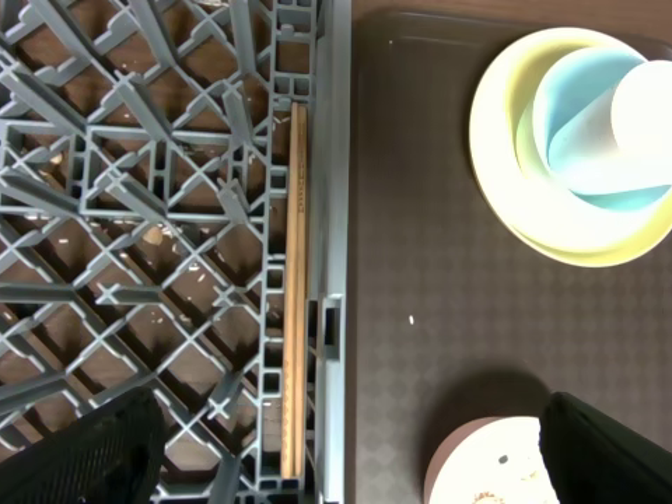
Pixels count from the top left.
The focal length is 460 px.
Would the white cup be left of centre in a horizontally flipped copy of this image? yes
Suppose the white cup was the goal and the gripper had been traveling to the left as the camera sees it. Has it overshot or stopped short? overshot
